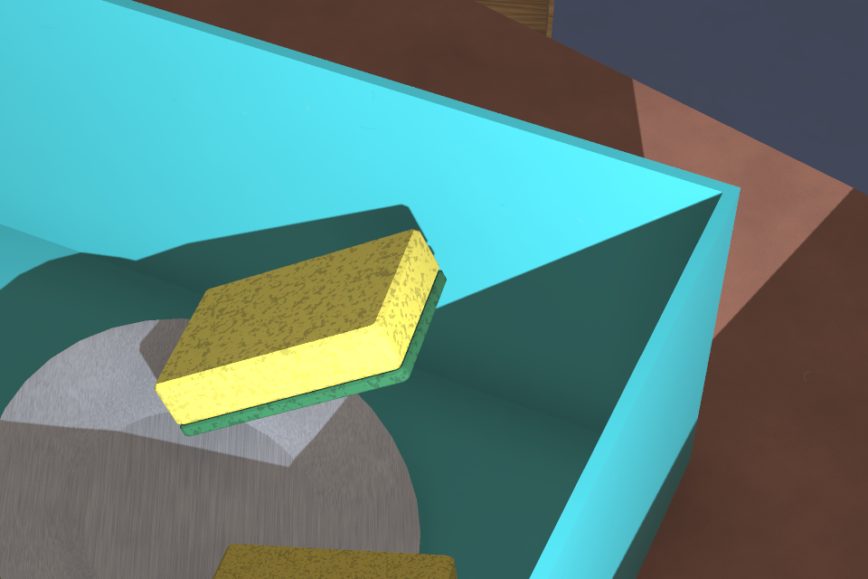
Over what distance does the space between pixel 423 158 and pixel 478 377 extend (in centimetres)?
12.9

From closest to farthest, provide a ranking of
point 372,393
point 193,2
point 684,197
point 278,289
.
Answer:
point 684,197, point 278,289, point 372,393, point 193,2

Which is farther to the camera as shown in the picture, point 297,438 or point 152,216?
point 152,216

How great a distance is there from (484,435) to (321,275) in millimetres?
125

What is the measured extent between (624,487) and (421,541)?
0.148 meters

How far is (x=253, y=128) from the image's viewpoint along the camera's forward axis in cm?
86.5

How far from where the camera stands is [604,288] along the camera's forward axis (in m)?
0.840

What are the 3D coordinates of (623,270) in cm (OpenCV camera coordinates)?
(8.0, -0.8, 82.8)

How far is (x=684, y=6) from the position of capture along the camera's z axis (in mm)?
2508

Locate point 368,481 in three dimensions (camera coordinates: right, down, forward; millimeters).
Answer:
(-29, 85, 867)

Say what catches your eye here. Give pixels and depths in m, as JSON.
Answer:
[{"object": "sponge", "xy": [303, 334], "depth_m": 0.794}]

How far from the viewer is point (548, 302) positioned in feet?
2.823

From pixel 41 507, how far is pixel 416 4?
1.417 ft

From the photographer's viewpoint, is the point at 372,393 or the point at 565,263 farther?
the point at 372,393

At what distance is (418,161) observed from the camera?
2.741ft

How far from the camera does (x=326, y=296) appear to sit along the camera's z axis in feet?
2.664

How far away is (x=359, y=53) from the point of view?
1096mm

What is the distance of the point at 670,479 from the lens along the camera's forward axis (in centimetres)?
85.8
